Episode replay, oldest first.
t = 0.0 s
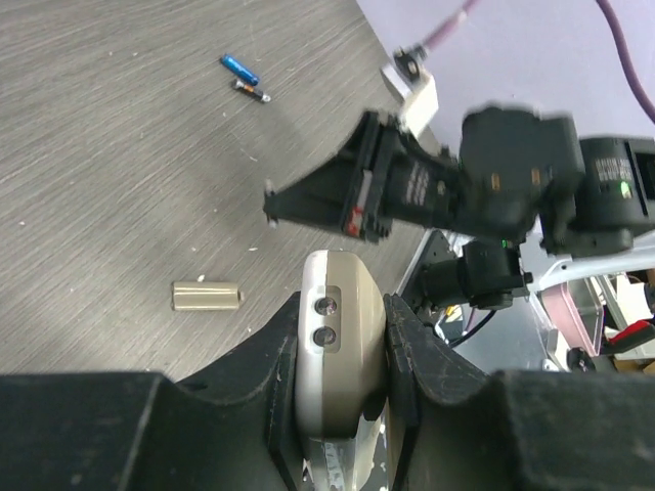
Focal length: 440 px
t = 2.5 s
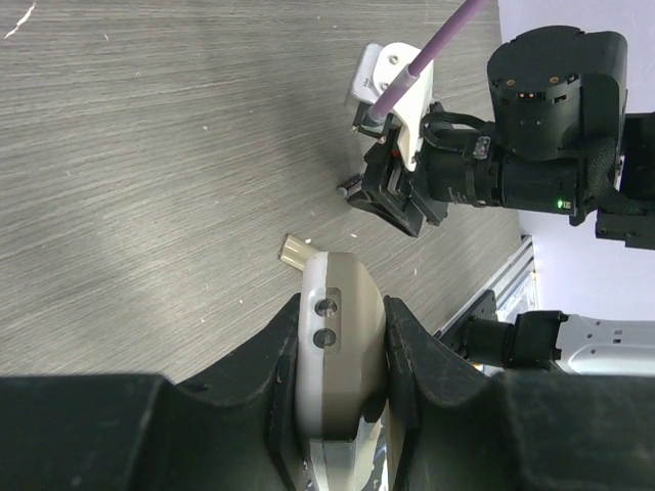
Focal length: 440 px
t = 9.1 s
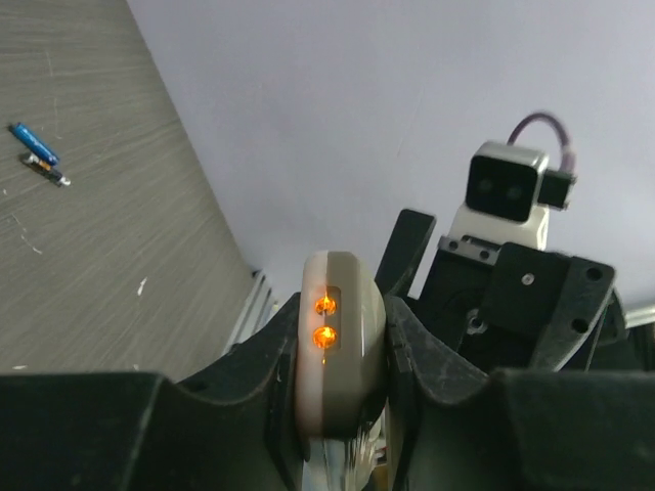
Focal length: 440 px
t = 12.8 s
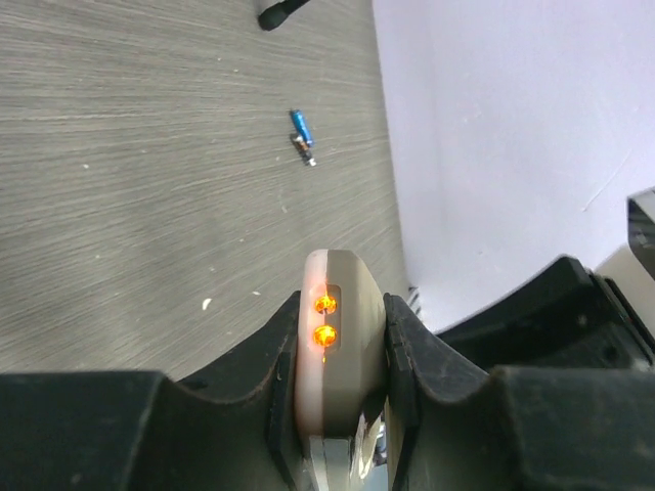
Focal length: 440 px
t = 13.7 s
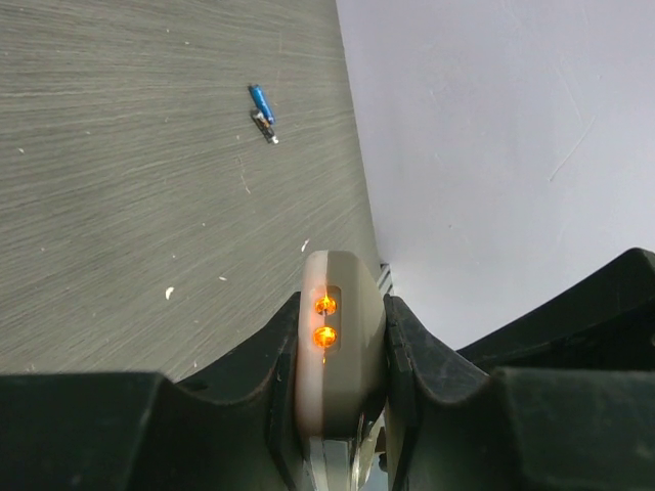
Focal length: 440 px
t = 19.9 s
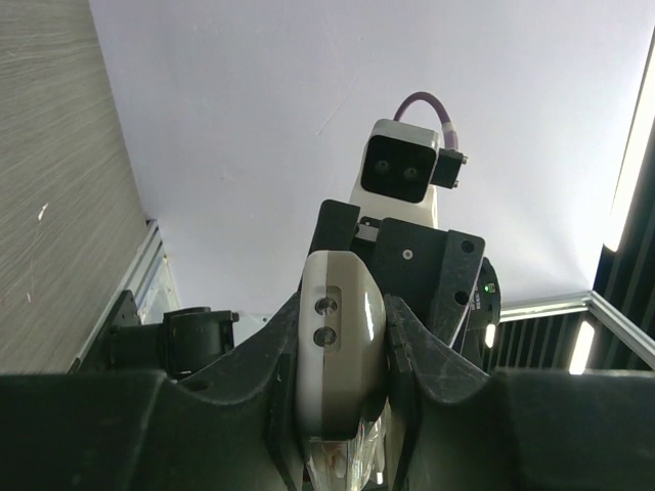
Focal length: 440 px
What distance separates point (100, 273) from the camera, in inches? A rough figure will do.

22 inches.

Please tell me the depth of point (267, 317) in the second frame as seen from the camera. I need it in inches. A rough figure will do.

14 inches.

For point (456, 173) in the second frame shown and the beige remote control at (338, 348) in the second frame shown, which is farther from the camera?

Point (456, 173) in the second frame shown.

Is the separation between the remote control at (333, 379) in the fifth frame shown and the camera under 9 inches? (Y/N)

Y.

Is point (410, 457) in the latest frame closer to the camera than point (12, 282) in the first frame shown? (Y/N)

Y.

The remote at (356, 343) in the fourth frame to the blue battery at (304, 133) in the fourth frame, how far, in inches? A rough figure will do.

16 inches.

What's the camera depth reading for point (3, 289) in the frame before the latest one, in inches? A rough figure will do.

9 inches.

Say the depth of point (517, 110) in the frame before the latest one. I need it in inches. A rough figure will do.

27 inches.

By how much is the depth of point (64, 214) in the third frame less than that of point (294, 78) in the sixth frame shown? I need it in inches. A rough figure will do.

12 inches.

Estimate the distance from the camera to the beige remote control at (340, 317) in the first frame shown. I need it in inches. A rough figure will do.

4 inches.

